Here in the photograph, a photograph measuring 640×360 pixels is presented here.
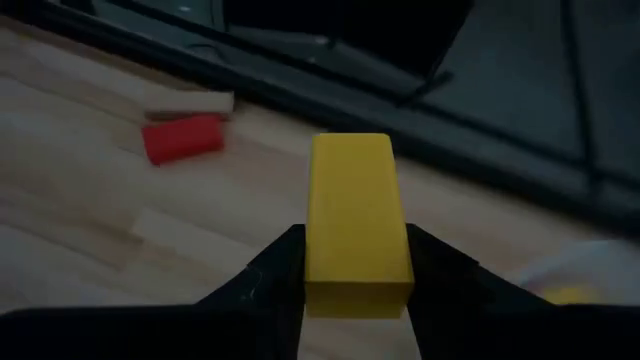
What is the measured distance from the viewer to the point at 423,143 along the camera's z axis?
318 mm

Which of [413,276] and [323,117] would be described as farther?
[323,117]

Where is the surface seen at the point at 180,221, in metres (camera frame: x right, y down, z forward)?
(-0.112, 0.031, 0.255)

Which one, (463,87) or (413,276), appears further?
(463,87)

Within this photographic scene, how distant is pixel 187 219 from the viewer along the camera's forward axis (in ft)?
0.843

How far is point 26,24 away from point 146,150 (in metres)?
0.207

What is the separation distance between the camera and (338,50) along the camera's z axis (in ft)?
5.630

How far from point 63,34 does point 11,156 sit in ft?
0.489

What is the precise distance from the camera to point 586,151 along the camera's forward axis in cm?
168.3

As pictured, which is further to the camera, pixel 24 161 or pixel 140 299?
pixel 24 161

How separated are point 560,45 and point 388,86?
57.03 inches

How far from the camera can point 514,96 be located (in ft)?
5.939

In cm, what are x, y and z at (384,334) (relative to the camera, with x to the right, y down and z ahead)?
(4.5, 11.2, 23.8)

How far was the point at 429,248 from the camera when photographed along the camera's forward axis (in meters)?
0.086

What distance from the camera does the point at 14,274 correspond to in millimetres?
218

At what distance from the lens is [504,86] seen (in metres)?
1.842

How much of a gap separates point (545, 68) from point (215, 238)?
2411mm

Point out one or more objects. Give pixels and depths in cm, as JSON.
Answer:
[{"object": "red block", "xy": [182, 138], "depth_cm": 27.6}, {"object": "yellow bar block", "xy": [357, 215], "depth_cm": 9.8}]
